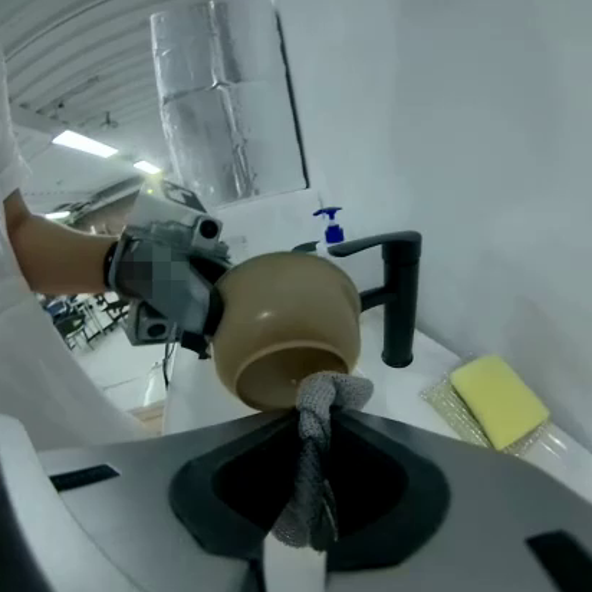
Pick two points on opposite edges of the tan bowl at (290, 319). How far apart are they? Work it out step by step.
Actual size ≈ 7.5 cm
Edge pixels: (217, 330), (358, 330)
Size in pixels = 358 - 217 = 141 px
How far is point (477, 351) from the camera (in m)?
0.261
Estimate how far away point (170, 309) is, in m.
0.115
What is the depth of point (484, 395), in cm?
17.6
